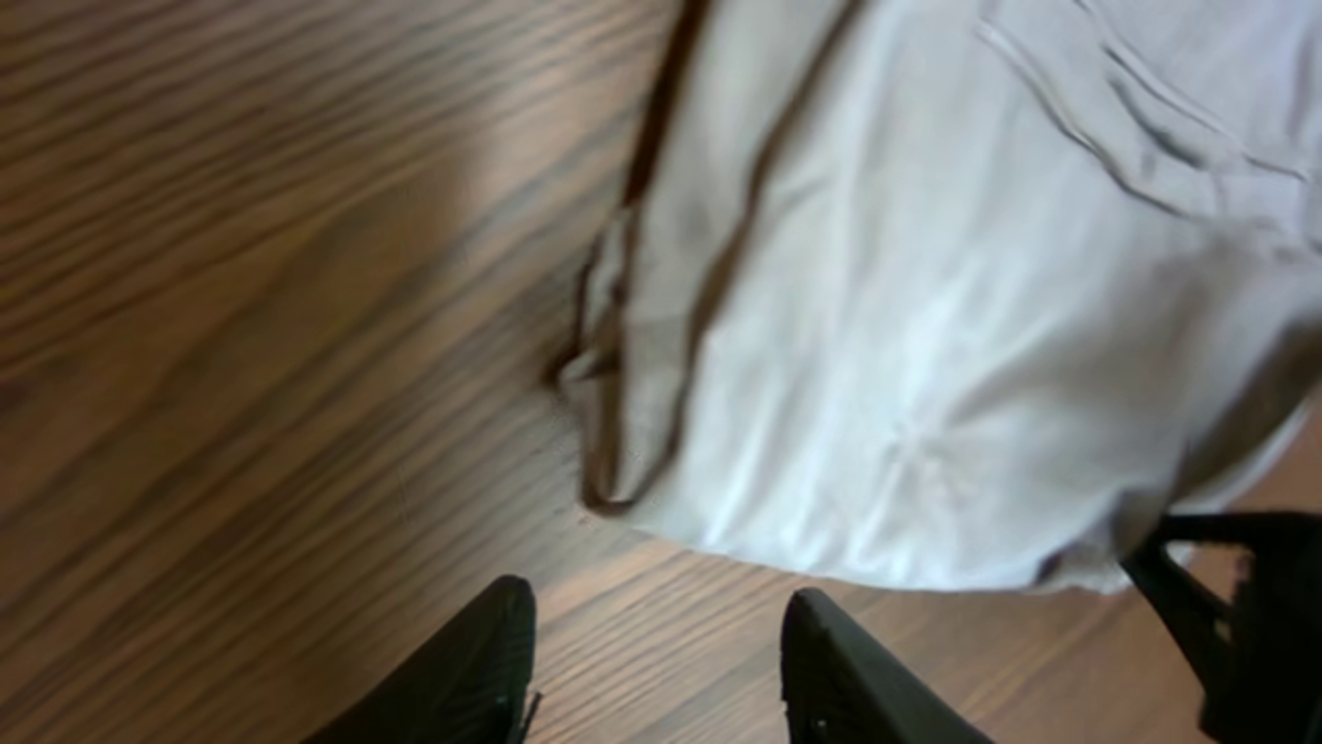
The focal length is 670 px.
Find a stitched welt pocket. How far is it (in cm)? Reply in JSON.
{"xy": [1172, 158], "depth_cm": 22.4}
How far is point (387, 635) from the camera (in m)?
0.19
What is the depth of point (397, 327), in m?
0.17
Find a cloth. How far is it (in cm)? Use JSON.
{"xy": [953, 329], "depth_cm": 19.7}
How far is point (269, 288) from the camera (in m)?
0.15
